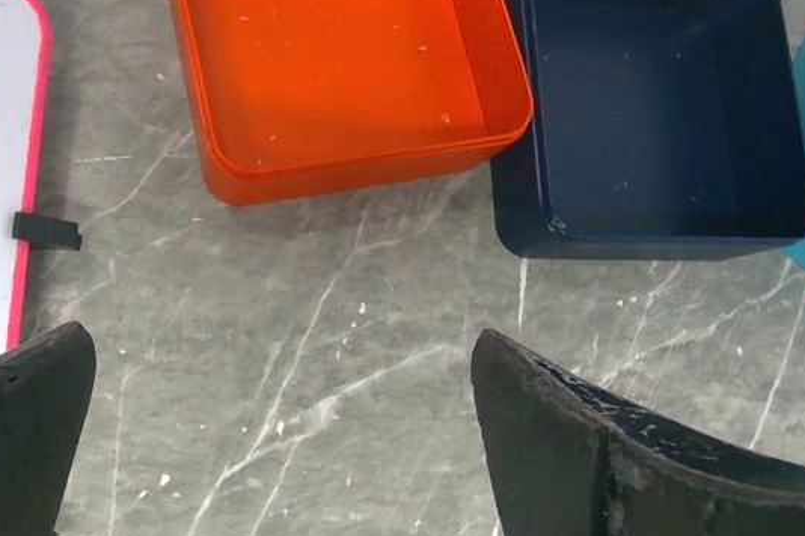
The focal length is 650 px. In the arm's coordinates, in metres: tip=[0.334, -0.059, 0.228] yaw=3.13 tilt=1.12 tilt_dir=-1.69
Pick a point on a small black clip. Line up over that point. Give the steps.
Small black clip: at (45, 232)
Where the gripper would land: (210, 374)
Error right in the picture ≈ -0.086 m
Error up in the picture ≈ 0.065 m
Picture right, in the arm's axes = (cos(yaw), sin(yaw)) = (cos(3.13), sin(3.13)) = (-1.000, 0.012)
Picture up, in the arm's axes = (-sin(yaw), cos(yaw)) = (-0.012, -1.000)
Move = error right * picture right + error up * picture up = -0.086 * (-1.000, 0.012) + 0.065 * (-0.012, -1.000) = (0.085, -0.066) m
Target = tip + move = (0.334, -0.059) + (0.085, -0.066) = (0.419, -0.125) m
Distance to move = sqrt(0.085^2 + (-0.066)^2) = 0.108 m
Lined up already (within 0.02 m)? 0.108 >= 0.02, so no
